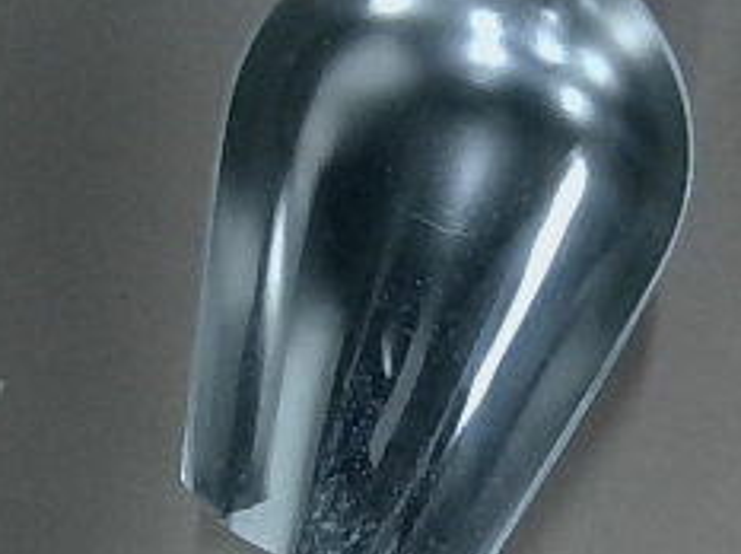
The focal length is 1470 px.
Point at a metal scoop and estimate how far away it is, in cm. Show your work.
Location: (450, 195)
Opposite edges: (233, 89), (687, 168)
Span in the image = √((687 − 233)² + (168 − 89)²) = 461 px
Physical span ≈ 9.5 cm
Distance from the camera = focal length × physical span ÷ span in the image = 1470 × 9.5 ÷ 461 = 30.3 cm
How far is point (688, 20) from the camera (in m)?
0.341
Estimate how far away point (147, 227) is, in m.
0.341
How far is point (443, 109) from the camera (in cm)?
30.1
